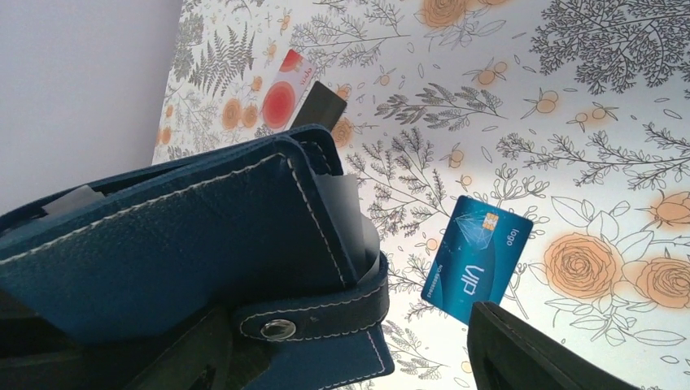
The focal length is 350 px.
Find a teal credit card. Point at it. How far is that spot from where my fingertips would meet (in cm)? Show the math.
Where the fingertips would meet: at (353, 322), depth ≈ 9.5 cm
Teal credit card: at (487, 231), depth ≈ 24.4 cm
Forward = object depth - fingertip depth = 24.4 - 9.5 = 14.9 cm
Right of the fingertips ≈ 9.7 cm
Down from the fingertips ≈ -1.0 cm
Total distance = sqrt(forward^2 + right^2 + down^2) = sqrt(14.9^2 + 9.7^2 + (-1.0)^2) = 17.8 cm
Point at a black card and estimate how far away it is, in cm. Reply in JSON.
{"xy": [322, 110], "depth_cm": 35.1}
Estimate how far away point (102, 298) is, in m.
0.080
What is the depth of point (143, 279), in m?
0.080
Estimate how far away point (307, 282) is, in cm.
9.1
